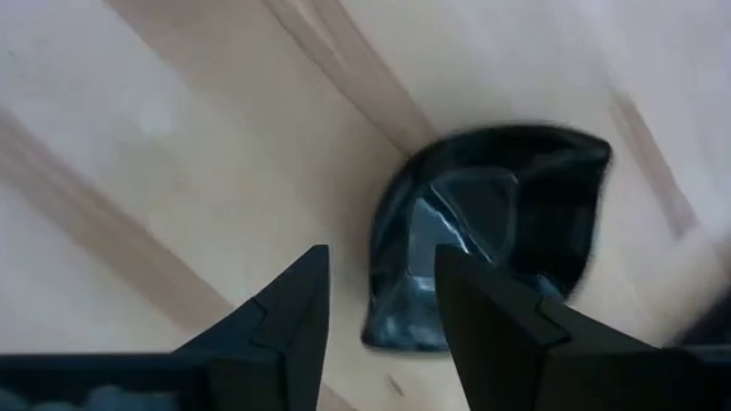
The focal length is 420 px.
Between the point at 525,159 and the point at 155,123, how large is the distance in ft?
0.42

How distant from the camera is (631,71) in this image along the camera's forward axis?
0.17 m

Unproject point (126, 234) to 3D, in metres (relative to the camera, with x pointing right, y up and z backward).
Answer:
(-0.082, -0.010, -0.139)

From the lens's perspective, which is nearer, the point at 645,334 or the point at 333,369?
the point at 333,369

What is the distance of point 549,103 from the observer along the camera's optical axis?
16.8 centimetres

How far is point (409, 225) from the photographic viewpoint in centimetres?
15.1

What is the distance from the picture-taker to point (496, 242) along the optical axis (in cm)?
16.3

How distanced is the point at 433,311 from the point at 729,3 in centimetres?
18.1

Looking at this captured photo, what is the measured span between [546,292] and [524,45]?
95 millimetres

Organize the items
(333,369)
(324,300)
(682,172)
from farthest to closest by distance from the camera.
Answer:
1. (682,172)
2. (333,369)
3. (324,300)

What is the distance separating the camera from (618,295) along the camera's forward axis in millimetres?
203

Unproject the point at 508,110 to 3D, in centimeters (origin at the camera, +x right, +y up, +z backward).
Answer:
(5.6, 3.7, -16.5)

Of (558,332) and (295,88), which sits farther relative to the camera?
(295,88)

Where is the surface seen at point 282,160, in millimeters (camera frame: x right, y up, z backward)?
(-30, 16, -147)

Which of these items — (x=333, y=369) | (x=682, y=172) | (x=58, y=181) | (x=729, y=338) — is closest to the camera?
(x=58, y=181)

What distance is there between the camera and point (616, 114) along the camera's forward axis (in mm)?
178

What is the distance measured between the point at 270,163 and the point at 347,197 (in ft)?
0.10

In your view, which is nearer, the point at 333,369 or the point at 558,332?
the point at 558,332

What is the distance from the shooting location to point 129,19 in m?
0.12

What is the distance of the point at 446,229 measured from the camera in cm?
15.8

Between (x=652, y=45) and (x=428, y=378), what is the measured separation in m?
0.17

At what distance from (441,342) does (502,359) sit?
0.293ft

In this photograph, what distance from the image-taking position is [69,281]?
138 millimetres
